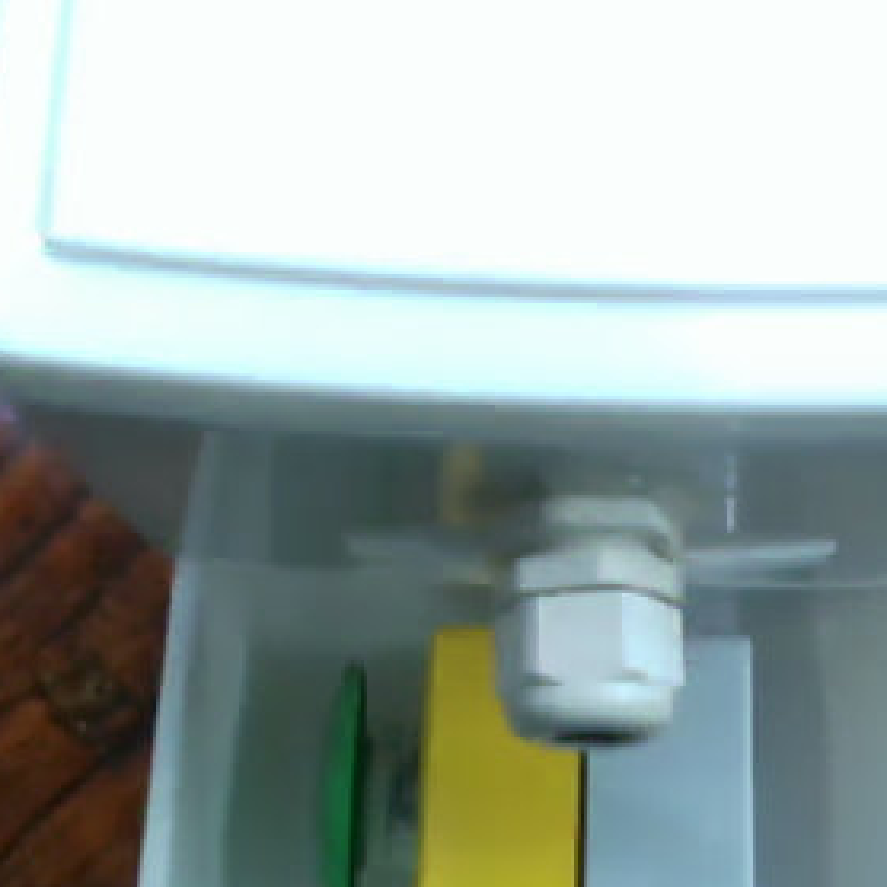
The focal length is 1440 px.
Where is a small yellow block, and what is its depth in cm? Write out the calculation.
Position in the image: (499, 789)
Edge pixels: (423, 801), (579, 807)
Size in the image = sqrt((579 - 423)^2 + (807 - 801)^2) = 156 px
True size: about 2.9 cm
Distance = focal length * true size / size in the image = 1440 * 2.9 / 156 = 26.8 cm
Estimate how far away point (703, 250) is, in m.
0.182
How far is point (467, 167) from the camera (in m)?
0.183
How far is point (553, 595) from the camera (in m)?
0.199
